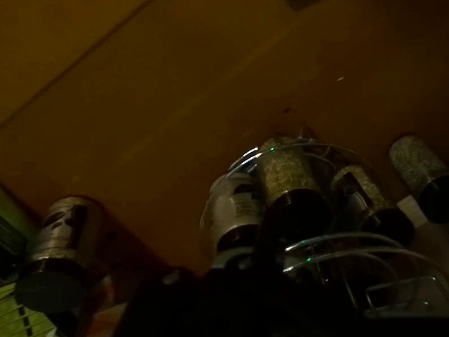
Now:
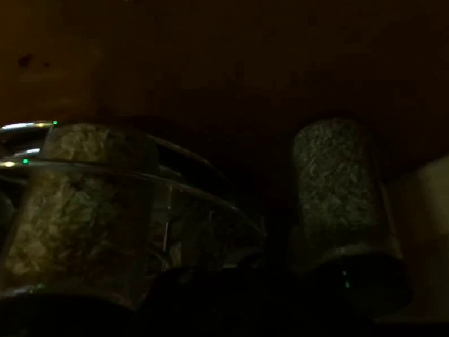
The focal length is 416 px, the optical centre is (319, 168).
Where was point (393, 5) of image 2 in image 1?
[436, 78]
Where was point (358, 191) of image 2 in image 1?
[434, 158]
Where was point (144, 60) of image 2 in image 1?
[334, 108]
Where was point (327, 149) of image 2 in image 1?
[412, 146]
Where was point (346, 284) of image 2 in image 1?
[442, 191]
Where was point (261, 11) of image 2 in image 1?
[385, 83]
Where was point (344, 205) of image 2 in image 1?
[430, 163]
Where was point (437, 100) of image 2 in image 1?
out of view
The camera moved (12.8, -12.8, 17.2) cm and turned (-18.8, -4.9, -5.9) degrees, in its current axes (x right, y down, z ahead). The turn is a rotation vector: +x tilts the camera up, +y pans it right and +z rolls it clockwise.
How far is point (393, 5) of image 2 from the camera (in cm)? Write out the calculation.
Same point in image 1: (436, 78)
Lens distortion: small
Without the rotation = (436, 78) rotated by (18.8, 4.9, 5.9) degrees = (513, -70)
Disparity in x = 513 − 393 = 120 px
Pixels from centre = 513 − 319 = 194 px
Depth = (focal length × move right − pixels from centre × move ahead) / disparity = (416 × 12.8 − 194 × 17.2) / 120 = (5324.8 − 3336.8) / 120 = 1988 / 120 = 16.6 cm
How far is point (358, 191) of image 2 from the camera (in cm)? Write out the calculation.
Same point in image 1: (434, 158)
Lens distortion: small
Without the rotation = (434, 158) rotated by (18.8, 4.9, 5.9) degrees = (490, 28)
Disparity in y = 28 − 191 = -163 px
Pixels from centre = 28 − 168 = -140 px
Depth = (focal length × move down − pixels from centre × move ahead) / disparity = (416 × (-12.8) − (-140) × 17.2) / (-163) = (-5324.8 − (-2408)) / (-163) = -2916.8 / (-163) = 17.9 cm
